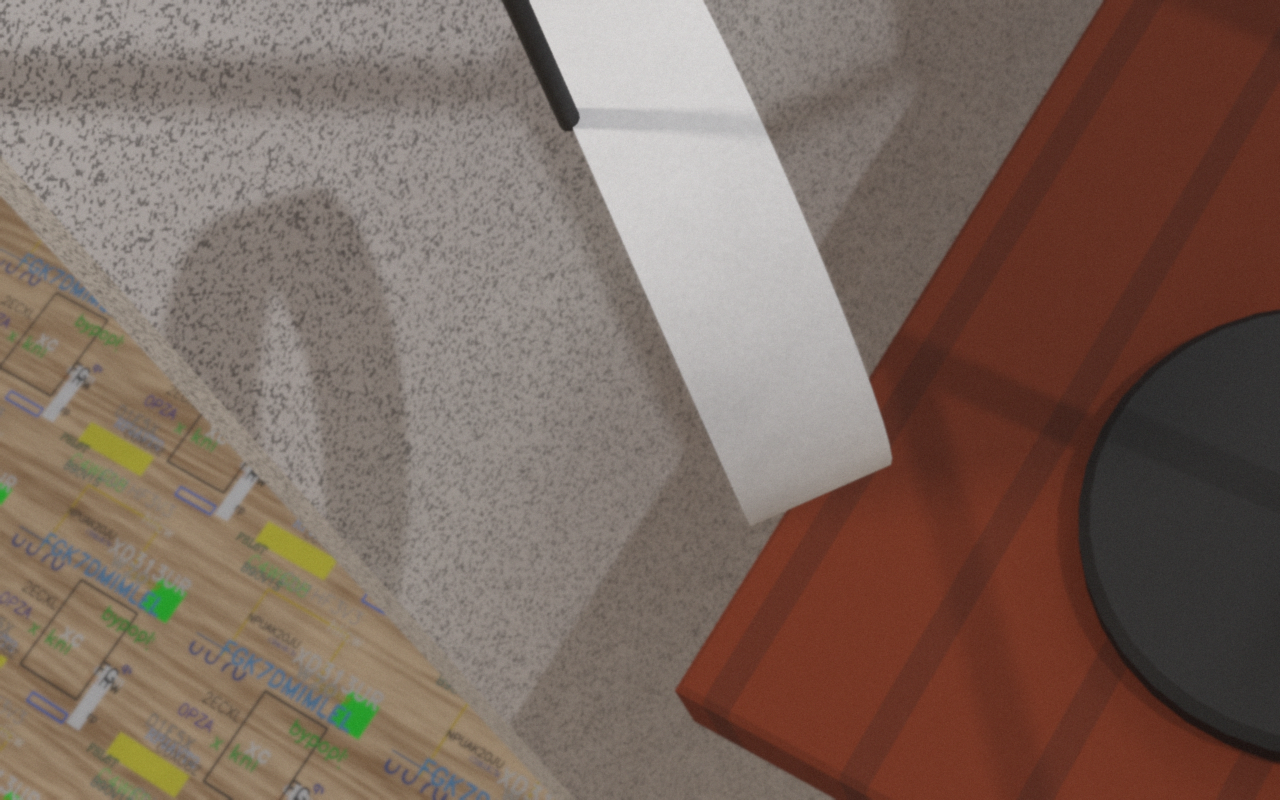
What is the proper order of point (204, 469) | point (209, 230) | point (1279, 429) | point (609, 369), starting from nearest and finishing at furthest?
point (209, 230) < point (1279, 429) < point (609, 369) < point (204, 469)

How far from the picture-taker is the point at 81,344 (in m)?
1.786

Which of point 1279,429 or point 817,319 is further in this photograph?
point 1279,429

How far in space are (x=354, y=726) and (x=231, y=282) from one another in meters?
1.117

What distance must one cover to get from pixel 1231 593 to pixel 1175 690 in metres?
0.028

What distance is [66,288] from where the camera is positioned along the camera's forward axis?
1.817 meters

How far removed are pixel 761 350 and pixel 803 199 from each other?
0.466m

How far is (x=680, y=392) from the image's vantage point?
73.2cm

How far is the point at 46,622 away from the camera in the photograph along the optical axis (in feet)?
5.483

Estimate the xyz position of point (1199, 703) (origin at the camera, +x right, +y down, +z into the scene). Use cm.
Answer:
(13.4, 7.3, 50.7)

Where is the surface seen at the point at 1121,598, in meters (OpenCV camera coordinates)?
(0.119, 0.049, 0.523)

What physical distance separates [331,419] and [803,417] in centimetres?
27.1

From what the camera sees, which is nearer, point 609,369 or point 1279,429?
point 1279,429

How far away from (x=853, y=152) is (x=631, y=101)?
49.1 centimetres

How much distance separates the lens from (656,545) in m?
0.769

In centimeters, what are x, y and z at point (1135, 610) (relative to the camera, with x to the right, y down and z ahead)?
(12.2, 5.2, 52.1)

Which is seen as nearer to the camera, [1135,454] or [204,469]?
[1135,454]

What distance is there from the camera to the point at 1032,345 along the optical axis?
22.63 inches

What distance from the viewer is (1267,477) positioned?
0.528 m

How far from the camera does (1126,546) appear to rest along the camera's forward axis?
0.529m

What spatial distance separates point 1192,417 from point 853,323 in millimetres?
314

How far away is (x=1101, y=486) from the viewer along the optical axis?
21.15 inches

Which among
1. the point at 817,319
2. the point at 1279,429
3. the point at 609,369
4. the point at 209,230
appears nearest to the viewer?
the point at 817,319
